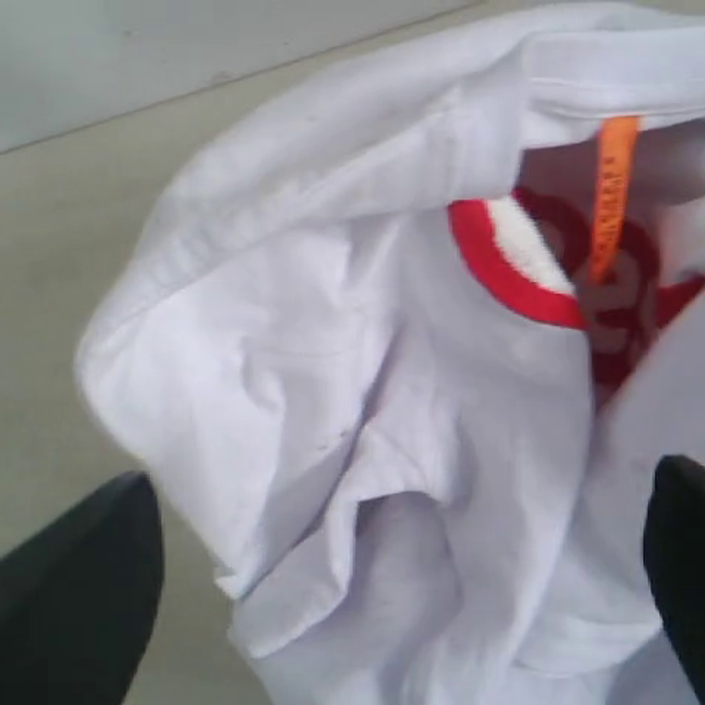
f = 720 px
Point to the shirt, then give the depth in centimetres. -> column 357, row 338, 24.6 cm
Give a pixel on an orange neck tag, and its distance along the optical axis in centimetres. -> column 608, row 191, 23.8 cm
